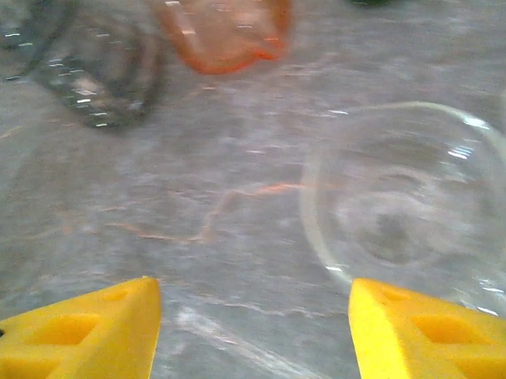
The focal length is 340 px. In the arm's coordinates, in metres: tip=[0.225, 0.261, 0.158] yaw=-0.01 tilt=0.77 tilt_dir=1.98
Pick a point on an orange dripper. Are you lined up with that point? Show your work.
Orange dripper: pixel (220, 10)
Where the gripper would land if lowered vertically: (336, 267)
Gap right in the picture ~ -0.085 m
Gap up in the picture ~ 0.212 m
Picture right, in the arm's axes = (cos(yaw), sin(yaw)) = (cos(-0.01), sin(-0.01)) = (1.000, -0.010)
Picture up, in the arm's axes = (-sin(yaw), cos(yaw)) = (0.010, 1.000)
Move = gap right * picture right + gap up * picture up = -0.085 * (1.000, -0.010) + 0.212 * (0.010, 1.000) = (-0.083, 0.213) m
New position = tip + move = (0.225, 0.261) + (-0.083, 0.213) = (0.142, 0.474) m
Distance to move = sqrt((-0.083)**2 + 0.213**2) = 0.229 m
Lined up (within 0.02 m)? 0.229 >= 0.02, so no
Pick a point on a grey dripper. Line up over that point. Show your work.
Grey dripper: pixel (84, 73)
Where the gripper would land if lowered vertically: (336, 267)
Gap right in the picture ~ -0.147 m
Gap up in the picture ~ 0.128 m
Picture right, in the arm's axes = (cos(yaw), sin(yaw)) = (cos(-0.01), sin(-0.01)) = (1.000, -0.010)
Picture up, in the arm's axes = (-sin(yaw), cos(yaw)) = (0.010, 1.000)
Move = gap right * picture right + gap up * picture up = -0.147 * (1.000, -0.010) + 0.128 * (0.010, 1.000) = (-0.146, 0.129) m
New position = tip + move = (0.225, 0.261) + (-0.146, 0.129) = (0.079, 0.390) m
Distance to move = sqrt((-0.146)**2 + 0.129**2) = 0.195 m
Lined up to begin with (within 0.02 m)? 0.195 >= 0.02, so no
